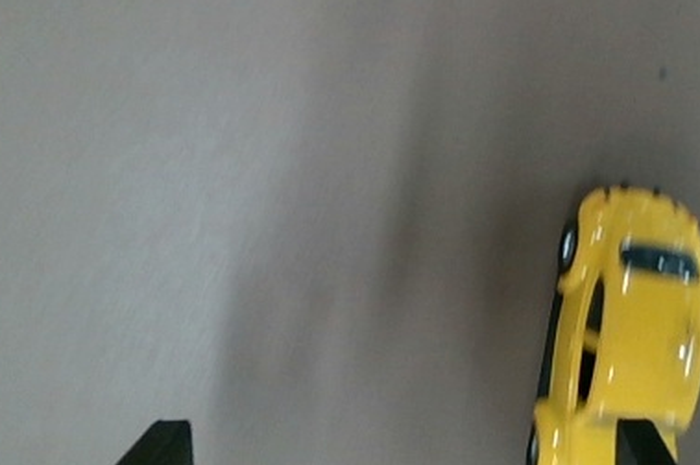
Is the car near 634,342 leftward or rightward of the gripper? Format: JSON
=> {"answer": "right"}
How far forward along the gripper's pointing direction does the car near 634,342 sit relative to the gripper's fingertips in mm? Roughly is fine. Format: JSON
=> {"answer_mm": 49}
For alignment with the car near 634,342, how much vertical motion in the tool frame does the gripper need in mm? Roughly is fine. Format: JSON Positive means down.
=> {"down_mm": -5}
